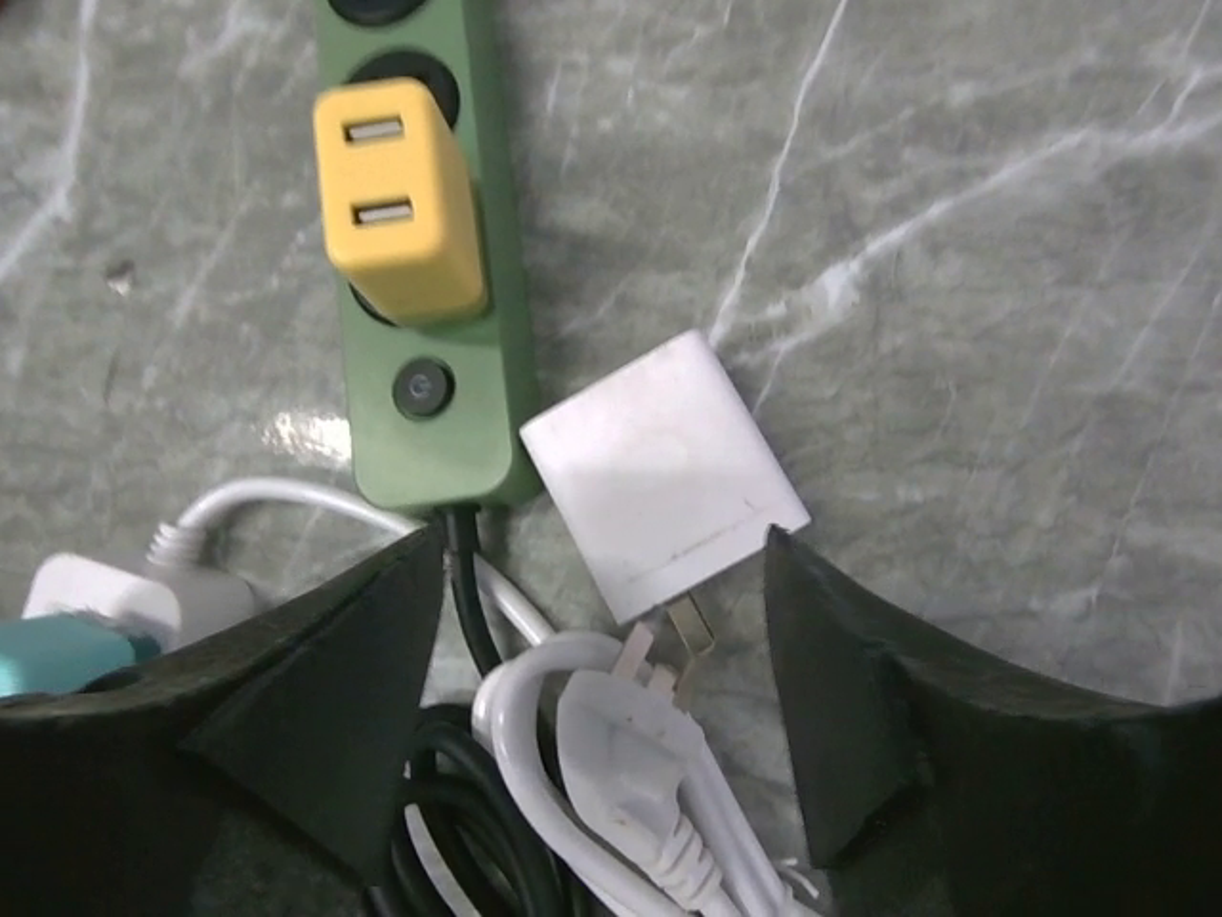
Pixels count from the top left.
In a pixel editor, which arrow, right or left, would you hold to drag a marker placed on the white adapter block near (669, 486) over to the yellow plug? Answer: left
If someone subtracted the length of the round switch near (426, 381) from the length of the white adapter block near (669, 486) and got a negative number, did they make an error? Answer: yes
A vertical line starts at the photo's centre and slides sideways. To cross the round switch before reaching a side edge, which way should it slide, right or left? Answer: left
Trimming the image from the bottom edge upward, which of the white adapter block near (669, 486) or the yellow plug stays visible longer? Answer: the yellow plug
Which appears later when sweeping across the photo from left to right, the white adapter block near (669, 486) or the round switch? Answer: the white adapter block
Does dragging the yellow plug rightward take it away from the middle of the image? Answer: no
